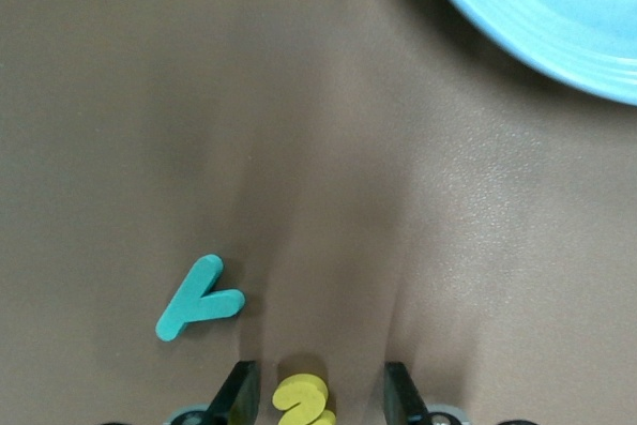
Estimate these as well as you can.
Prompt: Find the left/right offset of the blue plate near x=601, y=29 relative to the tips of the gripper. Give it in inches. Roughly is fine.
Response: right 4 in

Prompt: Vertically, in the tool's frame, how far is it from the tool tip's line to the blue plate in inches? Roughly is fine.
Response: up 5 in

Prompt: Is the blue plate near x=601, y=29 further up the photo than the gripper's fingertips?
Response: yes

